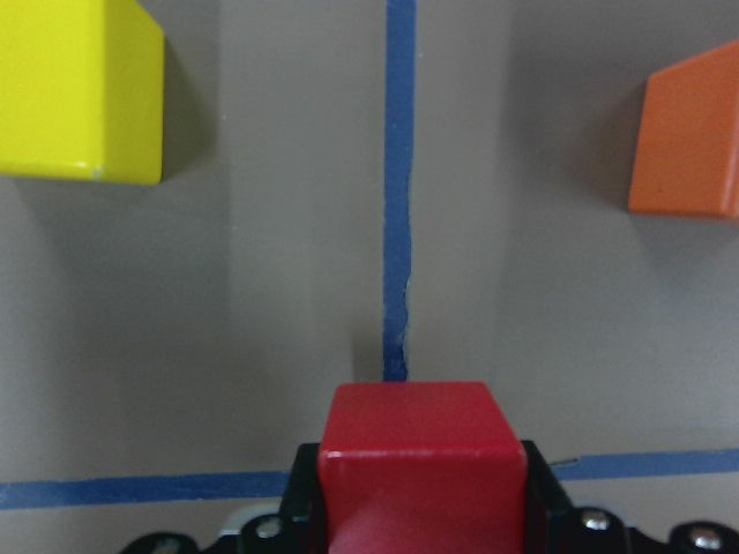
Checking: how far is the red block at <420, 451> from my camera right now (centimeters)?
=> Around 12.9 centimeters.
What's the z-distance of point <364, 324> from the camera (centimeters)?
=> Maybe 19.0 centimeters.
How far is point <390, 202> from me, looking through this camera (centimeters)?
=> Maybe 18.5 centimeters.
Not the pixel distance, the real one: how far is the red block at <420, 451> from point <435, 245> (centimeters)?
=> Just about 8.0 centimeters.
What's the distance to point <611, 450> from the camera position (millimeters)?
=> The depth is 205 millimeters.
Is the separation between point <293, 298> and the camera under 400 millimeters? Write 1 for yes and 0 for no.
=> 1
